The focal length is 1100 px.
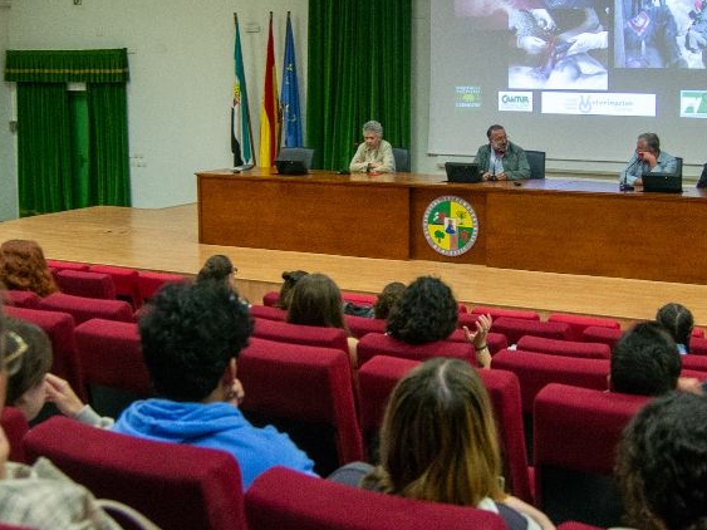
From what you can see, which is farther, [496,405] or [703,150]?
[703,150]

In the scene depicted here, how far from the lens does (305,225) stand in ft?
28.6

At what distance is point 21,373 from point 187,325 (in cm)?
44

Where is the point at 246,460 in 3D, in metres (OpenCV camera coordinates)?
(-0.19, 0.35, 2.00)

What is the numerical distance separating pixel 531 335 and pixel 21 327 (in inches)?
110

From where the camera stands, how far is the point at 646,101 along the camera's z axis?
973cm

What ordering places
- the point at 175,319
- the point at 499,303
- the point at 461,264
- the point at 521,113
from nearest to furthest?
the point at 175,319, the point at 499,303, the point at 461,264, the point at 521,113

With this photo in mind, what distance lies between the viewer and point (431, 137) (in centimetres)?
1102

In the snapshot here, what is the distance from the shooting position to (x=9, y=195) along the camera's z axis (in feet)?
46.8

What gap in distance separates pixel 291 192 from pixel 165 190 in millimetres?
4703

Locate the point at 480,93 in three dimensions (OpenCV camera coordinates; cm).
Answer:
(122, -165, 1059)

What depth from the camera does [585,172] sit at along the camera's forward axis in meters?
10.2

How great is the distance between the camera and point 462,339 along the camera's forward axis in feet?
13.3

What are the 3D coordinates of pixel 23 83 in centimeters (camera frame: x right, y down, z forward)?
(-411, -226, 1377)

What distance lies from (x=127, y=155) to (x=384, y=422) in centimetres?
1183

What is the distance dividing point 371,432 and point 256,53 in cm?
957

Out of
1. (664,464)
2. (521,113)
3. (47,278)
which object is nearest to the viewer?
(664,464)

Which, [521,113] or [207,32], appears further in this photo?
[207,32]

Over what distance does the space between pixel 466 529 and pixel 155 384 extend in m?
0.91

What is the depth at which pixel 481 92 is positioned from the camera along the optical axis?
10.6 m

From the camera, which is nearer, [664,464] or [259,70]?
[664,464]

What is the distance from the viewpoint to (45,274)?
4704 mm

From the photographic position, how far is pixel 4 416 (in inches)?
76.7
